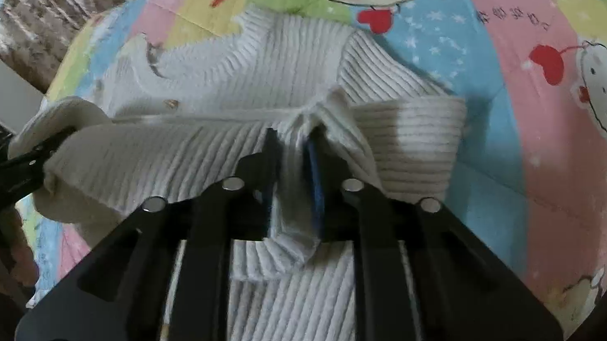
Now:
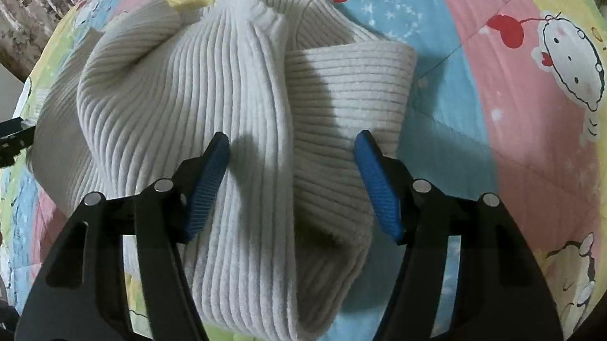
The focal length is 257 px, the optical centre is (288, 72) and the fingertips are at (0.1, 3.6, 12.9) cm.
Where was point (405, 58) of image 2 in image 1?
[457, 114]
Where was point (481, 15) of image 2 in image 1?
[523, 47]
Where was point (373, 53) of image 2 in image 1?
[426, 111]
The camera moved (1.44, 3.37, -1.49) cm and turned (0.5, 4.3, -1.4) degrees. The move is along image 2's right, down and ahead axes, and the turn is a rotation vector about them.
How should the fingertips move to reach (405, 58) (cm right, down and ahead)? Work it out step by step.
In image 1: (457, 114)
Lens distortion: too large to triangulate
Depth ≈ 13.5 cm
Right of the camera ≈ 6.7 cm
Down from the camera ≈ -0.8 cm
Offset = (right, down, depth) − fingertips = (6.7, -0.8, 13.5) − (0.1, 3.6, 12.9) = (6.6, -4.4, 0.6) cm
Between the fingers? no
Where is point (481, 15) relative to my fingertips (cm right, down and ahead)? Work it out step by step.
In image 1: (523, 47)
Lens distortion: too large to triangulate
Depth ≈ 16.7 cm
Right of the camera ≈ 16.3 cm
Down from the camera ≈ -4.8 cm
Offset = (right, down, depth) − fingertips = (16.3, -4.8, 16.7) − (0.1, 3.6, 12.9) = (16.2, -8.4, 3.8) cm
Between the fingers? no
